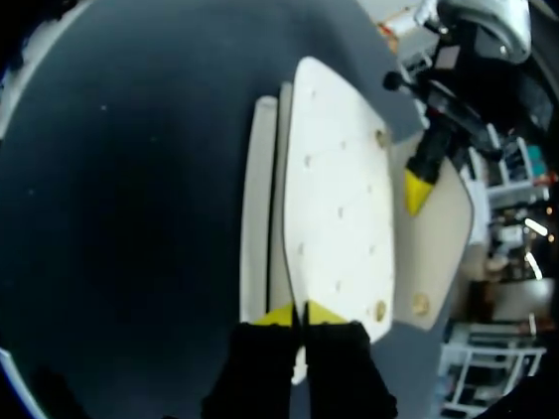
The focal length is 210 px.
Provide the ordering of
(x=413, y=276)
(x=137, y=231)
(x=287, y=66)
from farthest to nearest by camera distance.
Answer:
(x=287, y=66) → (x=413, y=276) → (x=137, y=231)

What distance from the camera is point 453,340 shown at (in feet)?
6.357

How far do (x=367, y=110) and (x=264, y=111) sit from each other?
9.1cm

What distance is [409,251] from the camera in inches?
6.49

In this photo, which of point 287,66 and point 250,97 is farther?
point 287,66

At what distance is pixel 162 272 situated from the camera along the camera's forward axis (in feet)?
0.368

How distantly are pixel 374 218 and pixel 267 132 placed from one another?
0.108m

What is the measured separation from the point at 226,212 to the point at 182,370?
11.6cm

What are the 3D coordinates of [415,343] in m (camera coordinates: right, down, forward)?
(0.220, 0.219, 0.243)

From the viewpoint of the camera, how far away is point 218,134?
147 mm

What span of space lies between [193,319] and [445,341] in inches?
149.84

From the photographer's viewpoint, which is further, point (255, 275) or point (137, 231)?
point (255, 275)

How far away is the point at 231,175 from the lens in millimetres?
147

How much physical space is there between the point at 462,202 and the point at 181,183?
200 mm

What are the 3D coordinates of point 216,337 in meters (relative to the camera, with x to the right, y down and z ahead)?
(-0.044, 0.084, 0.119)

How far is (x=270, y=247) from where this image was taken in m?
0.145

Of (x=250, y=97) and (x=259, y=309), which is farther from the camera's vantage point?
(x=250, y=97)

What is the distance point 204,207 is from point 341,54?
318mm

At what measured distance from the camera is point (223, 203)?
0.141 metres

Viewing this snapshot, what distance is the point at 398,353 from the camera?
0.214 meters

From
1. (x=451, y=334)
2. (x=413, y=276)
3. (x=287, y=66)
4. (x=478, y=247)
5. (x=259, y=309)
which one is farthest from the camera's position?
(x=478, y=247)

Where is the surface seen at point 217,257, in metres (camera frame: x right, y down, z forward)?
(-0.041, 0.031, 0.132)

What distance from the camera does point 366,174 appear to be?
151mm
